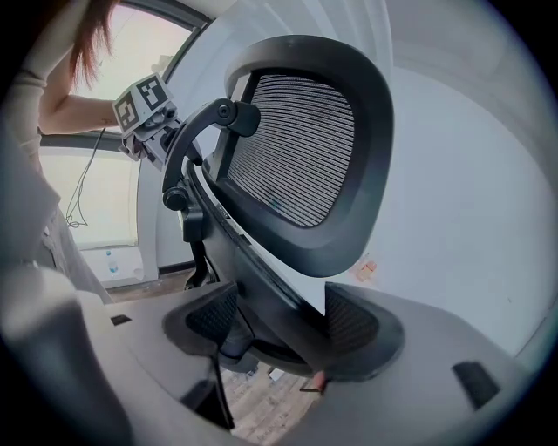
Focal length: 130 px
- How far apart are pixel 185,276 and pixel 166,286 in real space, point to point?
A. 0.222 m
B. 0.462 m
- A. 0.222 m
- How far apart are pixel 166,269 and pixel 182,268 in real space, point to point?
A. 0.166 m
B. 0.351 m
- A. 0.166 m
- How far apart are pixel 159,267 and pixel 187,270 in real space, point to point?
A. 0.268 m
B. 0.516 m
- A. 0.268 m
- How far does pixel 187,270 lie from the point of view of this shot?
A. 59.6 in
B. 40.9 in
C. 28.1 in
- B. 40.9 in
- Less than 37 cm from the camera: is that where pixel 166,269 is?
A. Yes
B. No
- B. No
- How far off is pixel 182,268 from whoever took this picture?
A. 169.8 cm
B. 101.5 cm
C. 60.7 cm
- B. 101.5 cm
